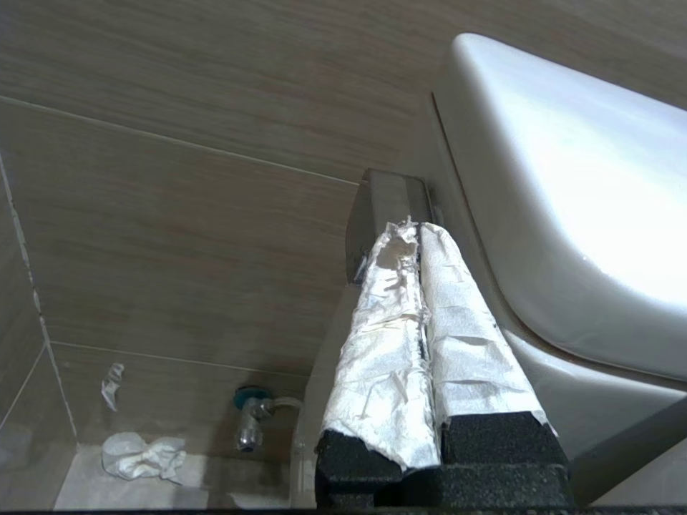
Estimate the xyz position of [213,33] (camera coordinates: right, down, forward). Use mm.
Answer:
(-91, -158, 333)

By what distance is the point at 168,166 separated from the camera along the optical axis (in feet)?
1.332

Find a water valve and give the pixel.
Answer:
[252, 410]

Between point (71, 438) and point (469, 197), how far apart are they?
768 mm

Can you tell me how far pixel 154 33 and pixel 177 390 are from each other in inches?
18.84

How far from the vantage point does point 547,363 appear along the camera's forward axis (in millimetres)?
133

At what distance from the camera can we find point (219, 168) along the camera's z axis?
16.22 inches

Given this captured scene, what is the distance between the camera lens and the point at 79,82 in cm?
35.0

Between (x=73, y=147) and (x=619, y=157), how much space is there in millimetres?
395

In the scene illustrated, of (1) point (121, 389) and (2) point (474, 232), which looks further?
(1) point (121, 389)

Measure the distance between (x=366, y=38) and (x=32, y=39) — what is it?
230 millimetres

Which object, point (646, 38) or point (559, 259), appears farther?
point (646, 38)

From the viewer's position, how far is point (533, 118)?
162 millimetres

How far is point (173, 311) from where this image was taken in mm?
538

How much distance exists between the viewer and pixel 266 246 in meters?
0.481

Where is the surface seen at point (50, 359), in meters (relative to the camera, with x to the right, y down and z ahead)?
(-0.362, 0.127, 0.588)

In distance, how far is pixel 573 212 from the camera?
12.8cm

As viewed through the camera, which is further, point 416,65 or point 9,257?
point 9,257
